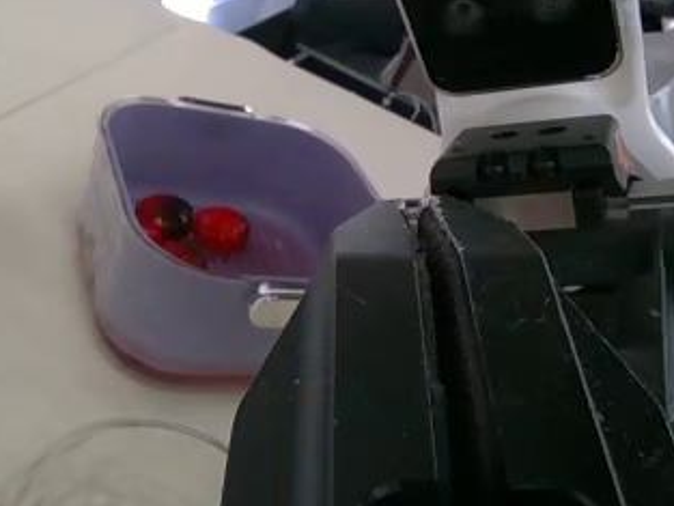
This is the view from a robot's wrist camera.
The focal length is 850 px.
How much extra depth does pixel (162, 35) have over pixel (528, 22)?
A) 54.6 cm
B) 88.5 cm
A) 54.6 cm
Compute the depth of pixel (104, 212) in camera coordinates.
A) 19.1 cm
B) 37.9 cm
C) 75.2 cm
B) 37.9 cm
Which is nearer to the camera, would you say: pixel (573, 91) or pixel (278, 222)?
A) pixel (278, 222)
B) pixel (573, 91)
B) pixel (573, 91)
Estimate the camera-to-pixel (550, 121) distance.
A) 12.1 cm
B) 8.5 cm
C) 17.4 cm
C) 17.4 cm
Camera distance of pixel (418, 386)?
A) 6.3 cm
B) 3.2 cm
A) 6.3 cm
